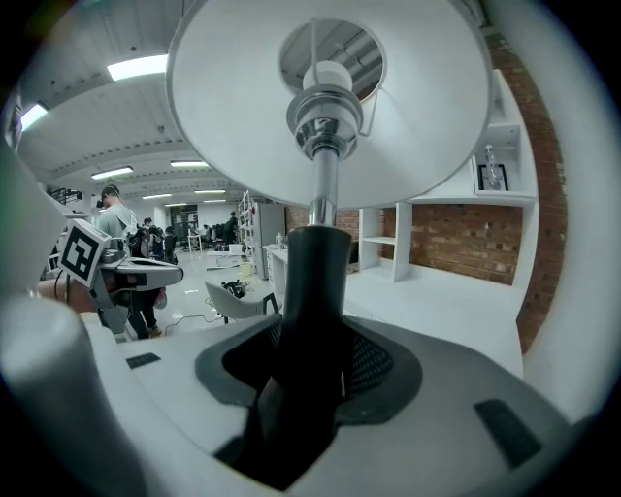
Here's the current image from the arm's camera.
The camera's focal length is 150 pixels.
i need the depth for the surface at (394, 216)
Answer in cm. 106.0 centimetres
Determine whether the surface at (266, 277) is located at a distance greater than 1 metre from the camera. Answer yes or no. yes
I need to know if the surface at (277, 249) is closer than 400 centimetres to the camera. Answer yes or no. yes
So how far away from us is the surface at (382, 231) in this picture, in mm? 1156 millimetres
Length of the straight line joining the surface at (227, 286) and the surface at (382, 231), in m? 2.254 metres
